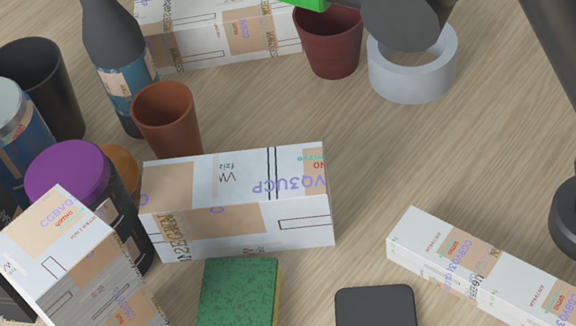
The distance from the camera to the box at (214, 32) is eight hundred seventy-eight millimetres.
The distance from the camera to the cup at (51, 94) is seven hundred ninety-four millimetres.
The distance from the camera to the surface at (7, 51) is eight hundred twenty-four millimetres.
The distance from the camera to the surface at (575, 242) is six hundred seventy-eight millimetres.
